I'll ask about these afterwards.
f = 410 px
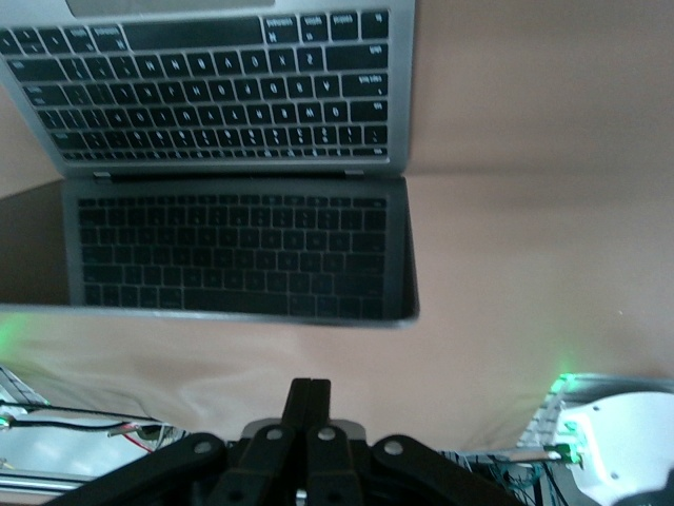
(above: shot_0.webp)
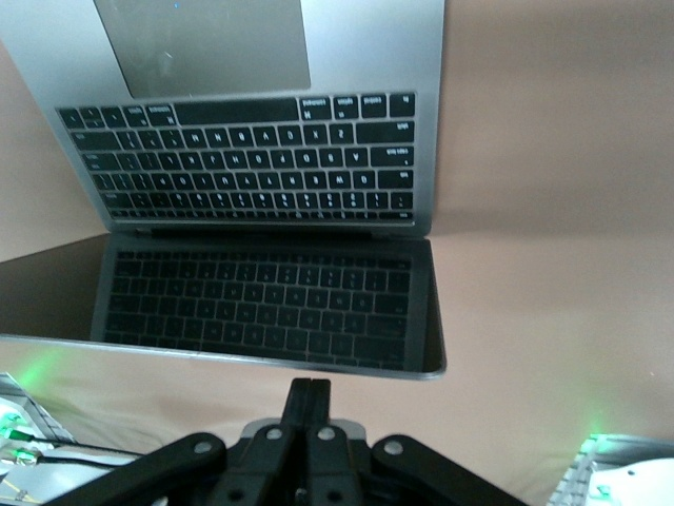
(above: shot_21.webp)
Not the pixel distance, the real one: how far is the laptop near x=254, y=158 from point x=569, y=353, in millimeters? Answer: It's about 354 mm.
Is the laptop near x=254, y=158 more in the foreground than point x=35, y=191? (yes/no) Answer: Yes.
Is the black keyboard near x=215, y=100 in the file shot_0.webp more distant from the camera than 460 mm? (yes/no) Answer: No.
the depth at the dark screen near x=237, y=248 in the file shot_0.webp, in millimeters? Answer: 237 mm, roughly.
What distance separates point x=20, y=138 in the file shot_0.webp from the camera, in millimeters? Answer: Maybe 336 mm.
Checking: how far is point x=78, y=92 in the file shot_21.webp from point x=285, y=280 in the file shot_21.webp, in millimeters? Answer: About 210 mm apart.
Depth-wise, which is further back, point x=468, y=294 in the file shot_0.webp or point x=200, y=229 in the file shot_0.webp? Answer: Point x=468, y=294 in the file shot_0.webp is farther.
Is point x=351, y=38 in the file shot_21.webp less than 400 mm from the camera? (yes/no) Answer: Yes.
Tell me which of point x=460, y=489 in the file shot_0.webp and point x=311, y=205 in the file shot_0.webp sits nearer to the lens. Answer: Point x=460, y=489 in the file shot_0.webp is in front.
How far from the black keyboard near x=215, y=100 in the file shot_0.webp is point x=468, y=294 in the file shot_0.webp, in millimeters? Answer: 297 mm or so.
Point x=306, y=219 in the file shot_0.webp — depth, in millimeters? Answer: Depth: 265 mm.
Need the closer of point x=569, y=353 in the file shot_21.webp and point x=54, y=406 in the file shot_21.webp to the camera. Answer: Point x=569, y=353 in the file shot_21.webp is the nearer one.
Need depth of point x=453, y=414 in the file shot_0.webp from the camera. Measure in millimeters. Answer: It's about 599 mm away.
